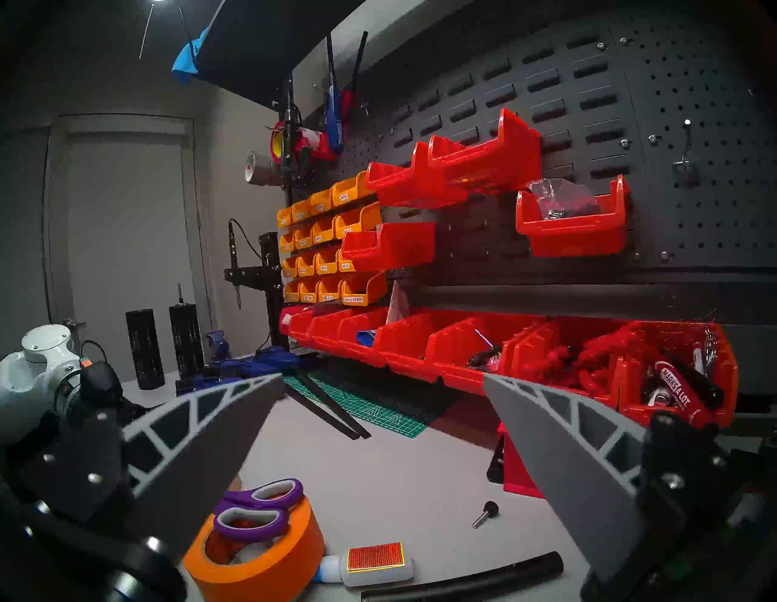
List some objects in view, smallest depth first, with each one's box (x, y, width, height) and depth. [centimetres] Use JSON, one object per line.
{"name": "orange tape roll", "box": [183, 497, 141, 105], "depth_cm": 17.0}
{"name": "small glue bottle", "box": [312, 542, 102, 45], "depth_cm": 20.0}
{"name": "purple scissors", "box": [214, 478, 89, 65], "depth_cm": 21.3}
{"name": "orange storage bin", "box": [516, 175, 113, 82], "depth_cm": 25.3}
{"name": "clear plastic bag", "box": [529, 178, 73, 41], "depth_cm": 30.8}
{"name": "red storage bin", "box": [428, 108, 114, 85], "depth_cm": 32.8}
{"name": "red storage bin", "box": [426, 313, 118, 82], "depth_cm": 40.0}
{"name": "green cutting mat", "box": [284, 376, 157, 62], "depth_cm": 46.9}
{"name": "red storage bin", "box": [341, 222, 95, 49], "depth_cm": 48.4}
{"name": "red storage bin", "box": [373, 310, 99, 72], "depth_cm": 48.6}
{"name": "red storage bin", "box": [338, 307, 50, 60], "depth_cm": 58.7}
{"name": "orange storage bin", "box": [334, 202, 48, 37], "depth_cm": 62.4}
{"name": "orange storage bin", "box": [331, 171, 42, 36], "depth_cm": 63.7}
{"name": "black cylinder", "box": [126, 309, 39, 81], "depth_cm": 64.5}
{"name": "orange storage bin", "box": [309, 188, 23, 28], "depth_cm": 71.2}
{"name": "orange storage bin", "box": [311, 217, 24, 28], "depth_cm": 76.1}
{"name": "orange storage bin", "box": [314, 248, 25, 28], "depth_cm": 76.4}
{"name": "orange storage bin", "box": [293, 225, 19, 25], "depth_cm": 83.1}

